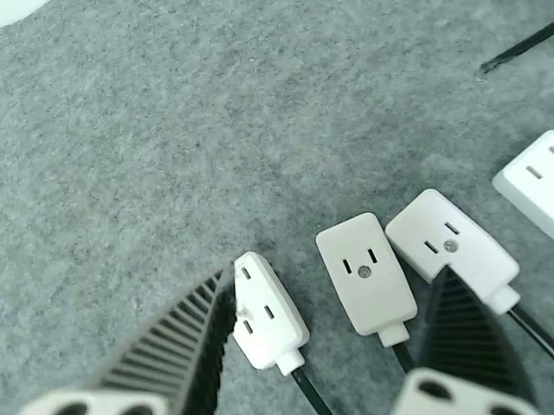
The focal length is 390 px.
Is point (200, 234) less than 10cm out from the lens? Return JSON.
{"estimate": false}
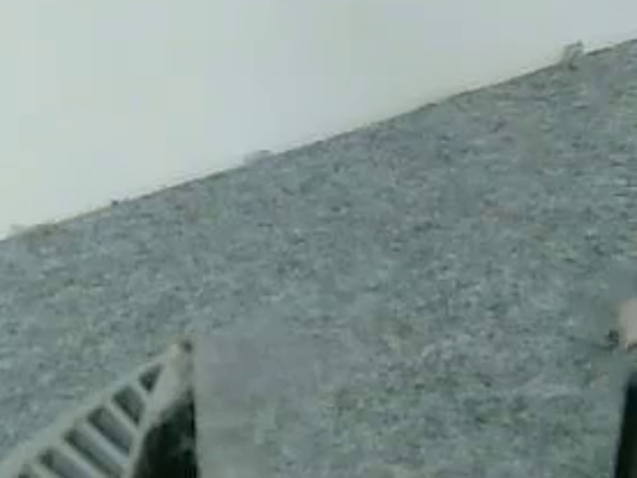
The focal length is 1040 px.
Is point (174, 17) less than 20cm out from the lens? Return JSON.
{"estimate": false}
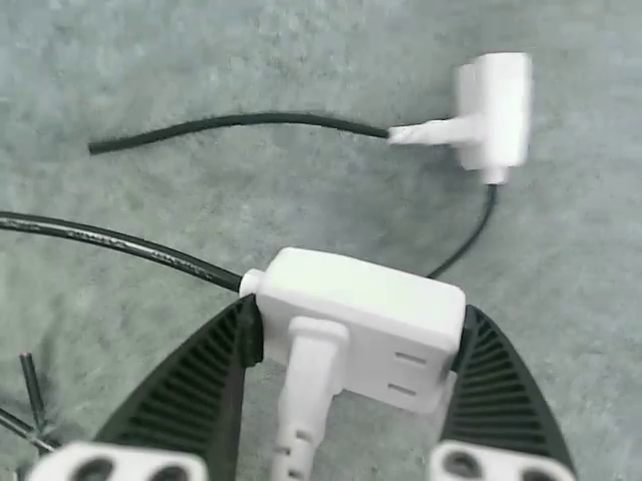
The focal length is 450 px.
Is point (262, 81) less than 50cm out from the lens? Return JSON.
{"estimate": true}
